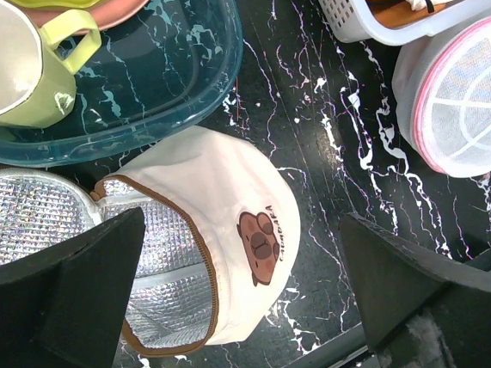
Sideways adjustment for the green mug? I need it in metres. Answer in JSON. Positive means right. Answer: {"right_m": -0.162}
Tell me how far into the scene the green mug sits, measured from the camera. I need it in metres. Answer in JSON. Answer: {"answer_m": 0.242}
